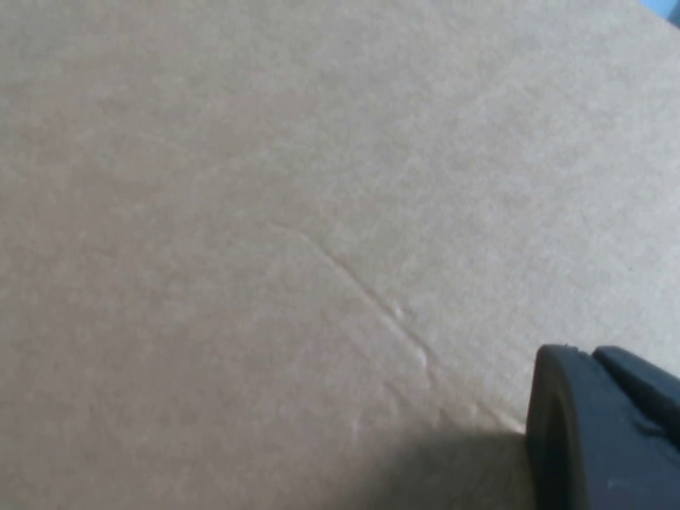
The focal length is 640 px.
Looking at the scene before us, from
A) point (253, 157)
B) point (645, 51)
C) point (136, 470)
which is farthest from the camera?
point (645, 51)

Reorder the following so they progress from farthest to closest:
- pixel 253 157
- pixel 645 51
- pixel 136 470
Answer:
pixel 645 51
pixel 253 157
pixel 136 470

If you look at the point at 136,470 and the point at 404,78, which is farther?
the point at 404,78

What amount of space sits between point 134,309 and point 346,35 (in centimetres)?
10.3

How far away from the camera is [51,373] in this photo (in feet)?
0.38

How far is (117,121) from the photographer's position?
14.9cm

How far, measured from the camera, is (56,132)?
0.14 m

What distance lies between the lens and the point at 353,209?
14.7 centimetres

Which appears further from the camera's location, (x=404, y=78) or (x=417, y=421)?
(x=404, y=78)

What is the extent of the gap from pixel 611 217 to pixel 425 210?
5.0cm

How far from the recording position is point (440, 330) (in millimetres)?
134

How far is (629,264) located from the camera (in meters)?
0.15

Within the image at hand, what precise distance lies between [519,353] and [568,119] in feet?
0.27

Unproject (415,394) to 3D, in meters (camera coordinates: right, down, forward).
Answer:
(0.016, 0.026, 0.126)

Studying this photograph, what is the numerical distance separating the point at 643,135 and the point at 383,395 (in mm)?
118

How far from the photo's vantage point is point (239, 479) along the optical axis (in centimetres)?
11.1

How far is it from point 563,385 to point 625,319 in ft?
0.18

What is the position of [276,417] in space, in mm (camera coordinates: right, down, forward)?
(-10, 28, 118)

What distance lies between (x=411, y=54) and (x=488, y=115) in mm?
29

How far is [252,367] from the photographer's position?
4.82 inches

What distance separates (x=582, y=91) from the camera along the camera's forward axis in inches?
7.56

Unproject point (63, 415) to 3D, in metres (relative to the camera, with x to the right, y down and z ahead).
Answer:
(-0.046, 0.026, 0.111)

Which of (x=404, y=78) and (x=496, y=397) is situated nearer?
(x=496, y=397)
